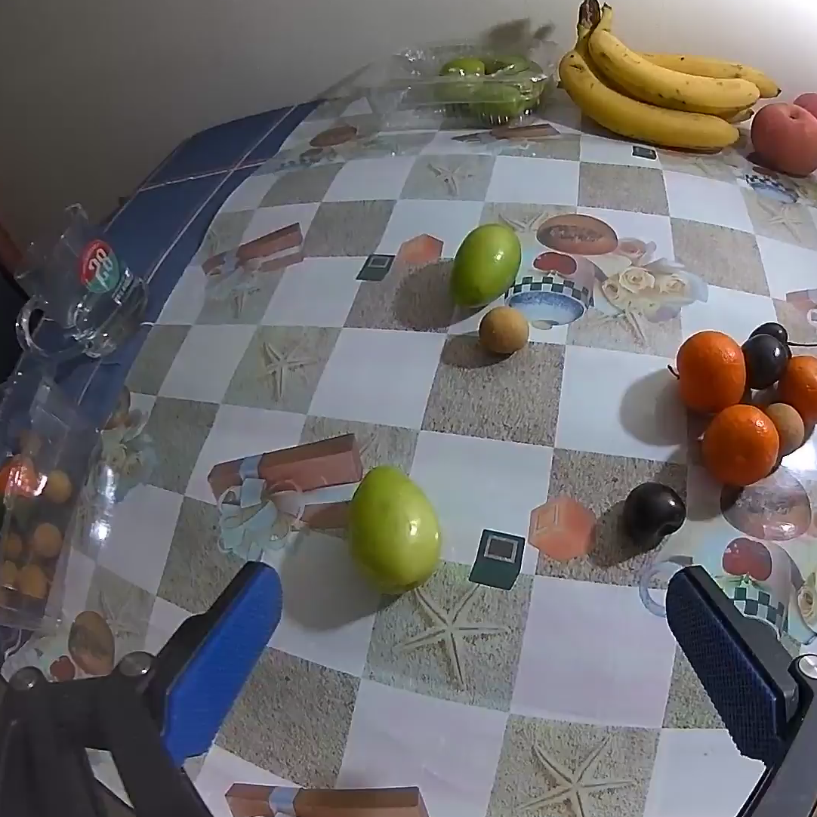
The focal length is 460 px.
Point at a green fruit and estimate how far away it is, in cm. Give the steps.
Position in the image: (393, 519)
Edges: (394, 467), (394, 593)
Apparent size = 593 − 467 = 126 px
True size ≈ 5.3 cm
Depth = focal length × true size ÷ apparent size = 460 × 5.3 ÷ 126 = 19.3 cm
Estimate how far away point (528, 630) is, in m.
0.18
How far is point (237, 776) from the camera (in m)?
0.16
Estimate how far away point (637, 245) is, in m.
0.27
